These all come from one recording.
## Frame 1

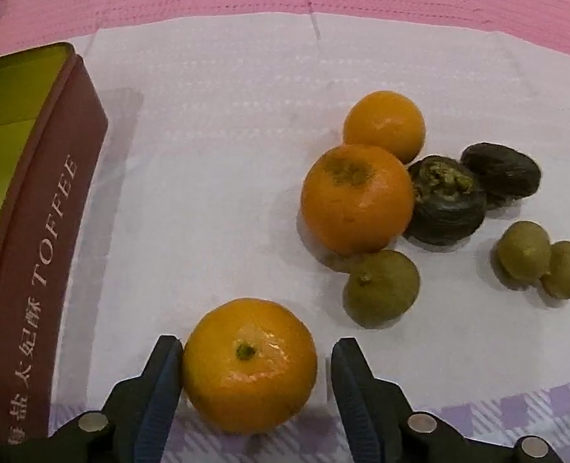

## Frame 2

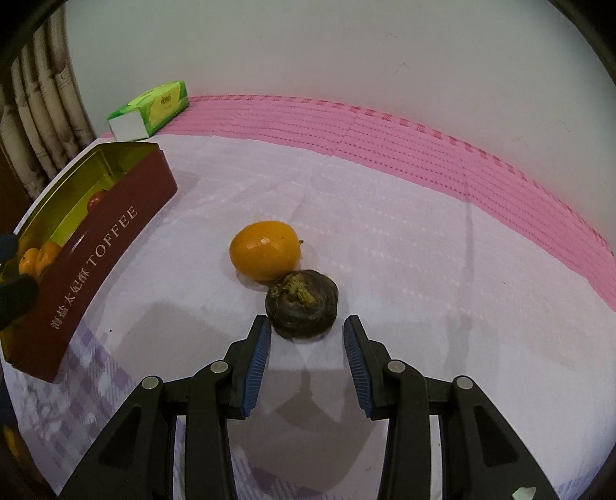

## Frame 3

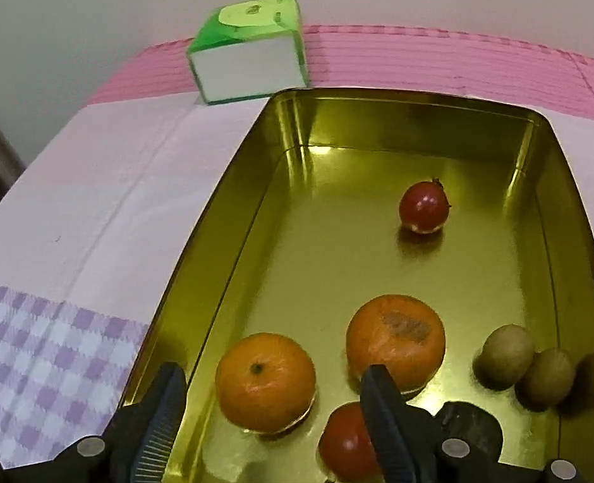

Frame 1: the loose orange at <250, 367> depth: 4 inches.
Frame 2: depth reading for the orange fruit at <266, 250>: 5 inches.
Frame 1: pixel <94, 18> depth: 10 inches.
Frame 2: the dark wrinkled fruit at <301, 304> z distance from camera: 4 inches.
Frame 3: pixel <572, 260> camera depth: 6 inches.
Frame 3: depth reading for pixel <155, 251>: 9 inches.
